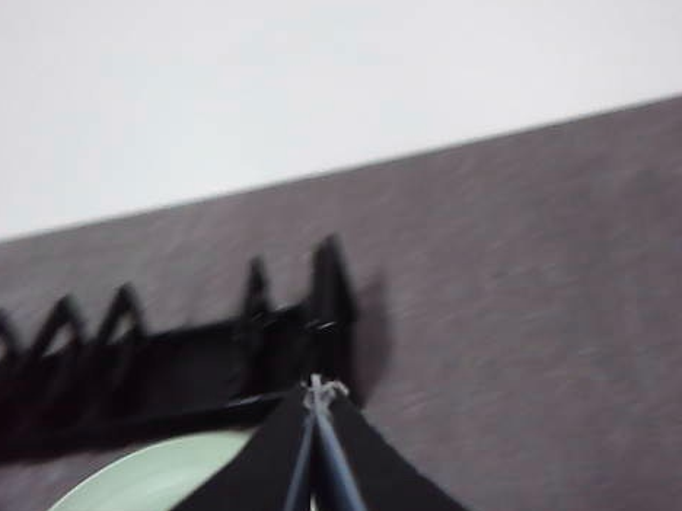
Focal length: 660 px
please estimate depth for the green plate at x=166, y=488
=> Close to 42.8 cm.
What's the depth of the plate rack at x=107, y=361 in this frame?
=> It's about 53.2 cm away.
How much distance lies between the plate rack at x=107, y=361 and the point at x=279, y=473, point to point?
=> About 48.1 cm, straight-line.
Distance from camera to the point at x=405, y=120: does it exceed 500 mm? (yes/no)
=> Yes.
